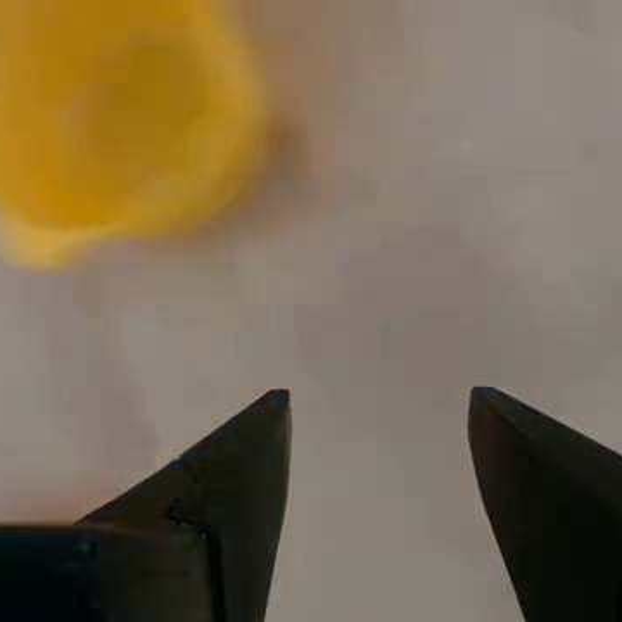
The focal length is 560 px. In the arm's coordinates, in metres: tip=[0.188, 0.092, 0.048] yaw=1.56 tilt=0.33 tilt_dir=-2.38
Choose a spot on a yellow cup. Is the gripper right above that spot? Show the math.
Yellow cup: pixel (97, 120)
Where the gripper would land: (406, 357)
Offset right in the picture ≈ -0.097 m
Offset up in the picture ≈ 0.070 m
Picture right, in the arm's axes = (cos(yaw), sin(yaw)) = (cos(1.56), sin(1.56)) = (0.011, 1.000)
Picture up, in the arm's axes = (-sin(yaw), cos(yaw)) = (-1.000, 0.011)
Move = offset right · picture right + offset up · picture up = -0.097 · (0.011, 1.000) + 0.070 · (-1.000, 0.011) = (-0.071, -0.096) m
Goal = tip + move = (0.188, 0.092) + (-0.071, -0.096) = (0.117, -0.004) m
Length of the move = √((-0.071)² + (-0.096)²) = 0.119 m
Lined up (within 0.02 m)? 0.119 ≥ 0.02, so no
